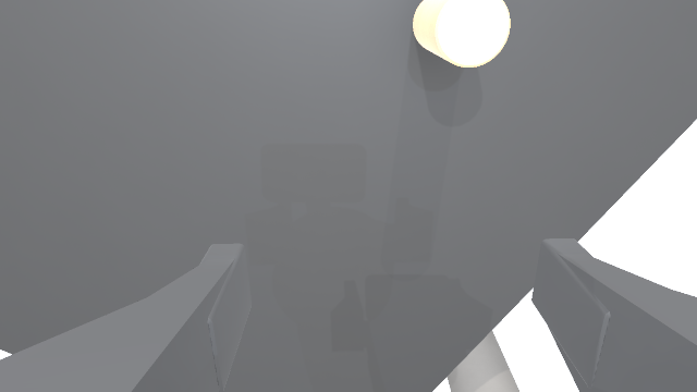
Q: Given the cylinder at column 462, row 29 and the point at column 26, row 52, return the one farther from the camera.
A: the point at column 26, row 52
Q: Given the point at column 576, row 108 and the point at column 410, row 369, return the one farther from the camera.
A: the point at column 410, row 369
Q: Given the point at column 416, row 256 and the point at column 169, row 17, return the one farther from the camera.
A: the point at column 416, row 256
Q: What distance is the point at column 693, row 5 from the camera at (cm)?
A: 28.7 centimeters
Q: What's the depth to the point at column 3, row 132 (cm)?
A: 32.0 centimeters
